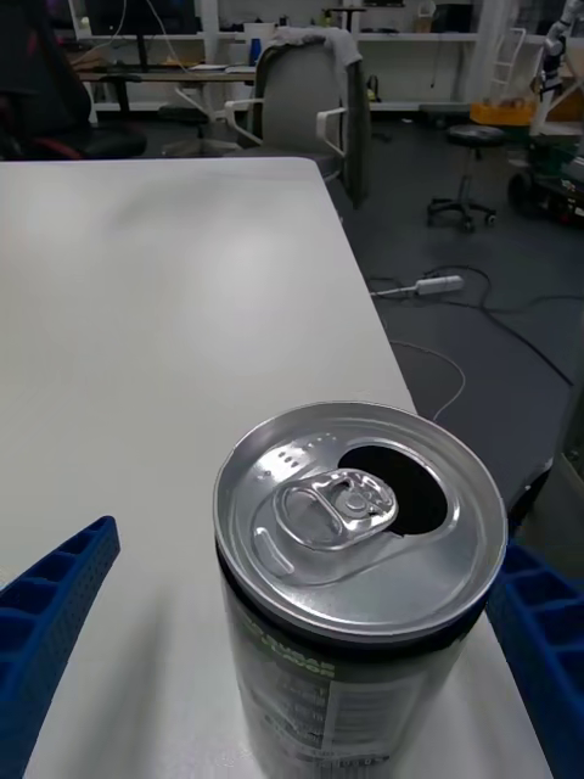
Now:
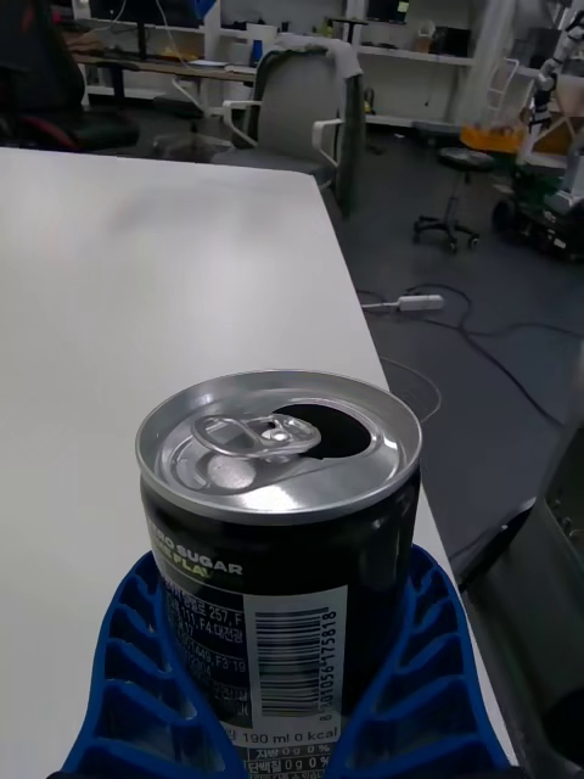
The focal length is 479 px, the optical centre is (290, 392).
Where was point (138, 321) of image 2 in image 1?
[142, 308]
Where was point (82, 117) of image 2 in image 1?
[90, 134]
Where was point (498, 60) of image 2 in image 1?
[503, 31]
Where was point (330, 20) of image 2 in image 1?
[327, 10]
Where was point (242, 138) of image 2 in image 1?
[247, 137]
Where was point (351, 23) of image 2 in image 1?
[348, 11]
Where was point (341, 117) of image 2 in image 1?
[344, 105]
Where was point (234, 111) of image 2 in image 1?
[237, 112]
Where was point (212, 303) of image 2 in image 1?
[214, 286]
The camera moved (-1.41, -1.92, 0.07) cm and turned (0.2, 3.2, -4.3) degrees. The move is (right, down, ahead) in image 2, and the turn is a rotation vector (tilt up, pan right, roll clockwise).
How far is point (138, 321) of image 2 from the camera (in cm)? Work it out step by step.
Match in image 1: (142, 308)
Lens distortion: small
With the camera's turn undone = (142, 308) rotated by (-0.2, -3.2, 4.3) degrees = (119, 296)
Disparity in y = 296 - 321 = -25 px
Pixels from centre = 296 - 392 = -96 px
Depth = (focal length * move down - pixels from centre * move ahead) / disparity = (479 * (-1.92) - (-96) * 0.07) / (-25) = (-919.68 - (-6.72)) / (-25) = -912.96 / (-25) = 36.5 cm
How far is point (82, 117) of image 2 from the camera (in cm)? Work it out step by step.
Match in image 1: (90, 134)
Lens distortion: small
With the camera's turn undone = (90, 134) rotated by (-0.2, -3.2, 4.3) degrees = (79, 114)
Disparity in x = 79 - 82 = -3 px, too small to triangulate
Depth by eye: about 232.2 cm
